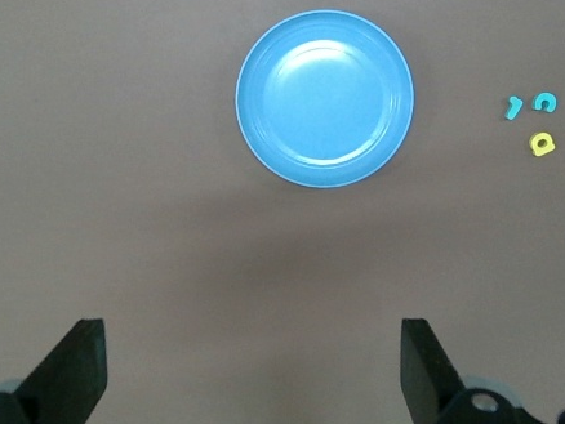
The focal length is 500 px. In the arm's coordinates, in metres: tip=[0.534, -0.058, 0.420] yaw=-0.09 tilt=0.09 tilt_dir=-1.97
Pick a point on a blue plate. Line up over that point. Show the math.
Blue plate: pixel (324, 97)
Going straight down, the gripper lands at: (287, 133)
Offset right in the image ≈ 0.042 m
Offset up in the image ≈ 0.041 m
Image right, in the arm's axes = (cos(yaw), sin(yaw)) = (cos(-0.09), sin(-0.09)) = (0.996, -0.090)
Image up, in the arm's axes = (-sin(yaw), cos(yaw)) = (0.090, 0.996)
Move = offset right × image right + offset up × image up = 0.042 × (0.996, -0.090) + 0.041 × (0.090, 0.996) = (0.046, 0.037) m
Target = tip + move = (0.534, -0.058) + (0.046, 0.037) = (0.580, -0.021) m
Length of the move = √(0.046² + 0.037²) = 0.059 m
Lined up before the move (within 0.02 m)? 0.059 ≥ 0.02, so no
